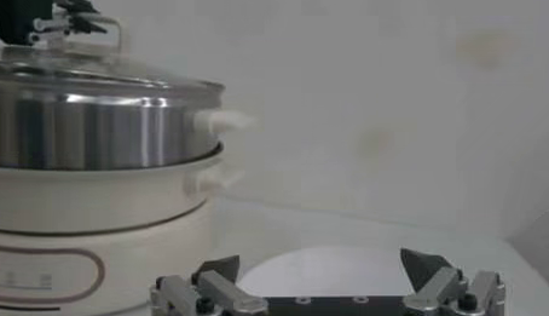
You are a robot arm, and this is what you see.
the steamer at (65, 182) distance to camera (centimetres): 34
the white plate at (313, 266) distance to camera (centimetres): 48
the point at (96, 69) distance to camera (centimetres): 37
